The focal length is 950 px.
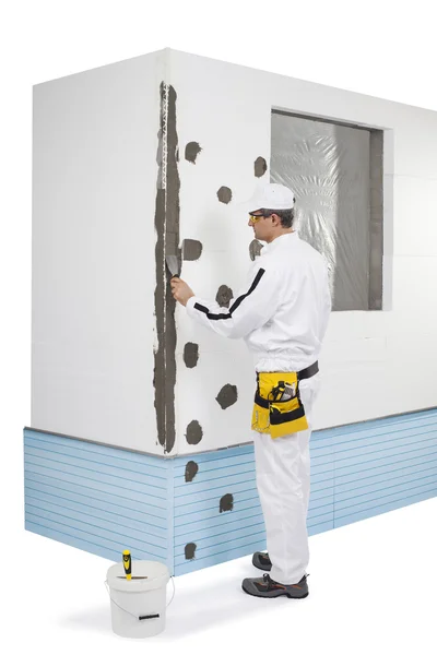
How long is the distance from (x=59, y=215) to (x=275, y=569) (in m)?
1.96

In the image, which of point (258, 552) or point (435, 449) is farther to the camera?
point (435, 449)

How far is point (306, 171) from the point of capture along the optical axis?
4938mm

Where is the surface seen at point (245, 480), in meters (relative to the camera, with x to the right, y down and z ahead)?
(0.13, 0.72, 4.46)

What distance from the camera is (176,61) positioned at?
13.3ft

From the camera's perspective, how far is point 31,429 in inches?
190

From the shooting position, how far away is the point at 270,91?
450cm

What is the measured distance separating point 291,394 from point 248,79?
149cm

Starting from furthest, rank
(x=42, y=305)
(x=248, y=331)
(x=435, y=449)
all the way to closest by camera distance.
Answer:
(x=435, y=449) > (x=42, y=305) > (x=248, y=331)

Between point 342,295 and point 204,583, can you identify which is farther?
point 342,295

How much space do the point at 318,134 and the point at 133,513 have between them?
2.17 m

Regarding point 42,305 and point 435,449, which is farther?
point 435,449

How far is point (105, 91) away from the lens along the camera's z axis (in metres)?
4.35

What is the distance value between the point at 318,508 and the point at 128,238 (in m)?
1.70

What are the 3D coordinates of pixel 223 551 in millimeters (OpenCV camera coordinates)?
(23, 1037, 4398)

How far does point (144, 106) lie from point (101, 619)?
84.6 inches

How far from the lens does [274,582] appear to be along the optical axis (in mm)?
4051

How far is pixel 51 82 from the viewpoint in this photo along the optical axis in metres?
4.67

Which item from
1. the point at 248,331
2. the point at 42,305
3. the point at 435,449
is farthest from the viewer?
the point at 435,449

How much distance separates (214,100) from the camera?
13.9 feet

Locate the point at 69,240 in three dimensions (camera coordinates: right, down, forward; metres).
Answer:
(-0.72, -0.42, 4.57)

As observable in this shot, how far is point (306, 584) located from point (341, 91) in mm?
2479

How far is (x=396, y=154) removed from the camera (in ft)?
17.1
